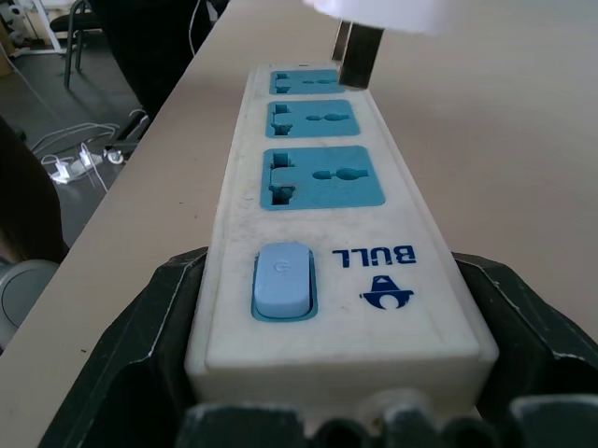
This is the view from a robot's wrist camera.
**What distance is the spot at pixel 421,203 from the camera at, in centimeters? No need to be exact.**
9 cm

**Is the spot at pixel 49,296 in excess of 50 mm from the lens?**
Yes

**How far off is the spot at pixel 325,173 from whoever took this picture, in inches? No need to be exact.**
4 in

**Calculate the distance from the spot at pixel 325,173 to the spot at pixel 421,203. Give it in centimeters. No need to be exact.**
3 cm

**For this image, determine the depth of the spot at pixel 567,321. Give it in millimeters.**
62 mm

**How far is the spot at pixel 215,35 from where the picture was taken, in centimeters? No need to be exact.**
39 cm

